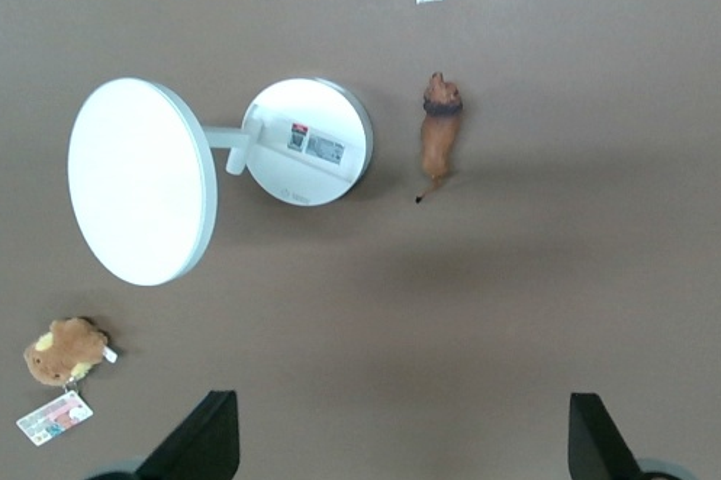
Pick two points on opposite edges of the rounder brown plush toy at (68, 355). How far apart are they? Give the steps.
Real span ~ 5.7 cm
Edges: (47, 334), (86, 373)
Span in the image = sqrt((86 - 47)**2 + (373 - 334)**2) = 55 px
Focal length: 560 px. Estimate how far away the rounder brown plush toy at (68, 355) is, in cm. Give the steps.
Distance = focal length * real span / span in the image = 560 * 5.7 / 55 = 58.0 cm
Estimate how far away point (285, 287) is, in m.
0.58
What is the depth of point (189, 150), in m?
0.29
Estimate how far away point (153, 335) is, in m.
0.61
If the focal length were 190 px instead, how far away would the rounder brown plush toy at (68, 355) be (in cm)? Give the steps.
Distance = focal length * real span / span in the image = 190 * 5.7 / 55 = 19.7 cm
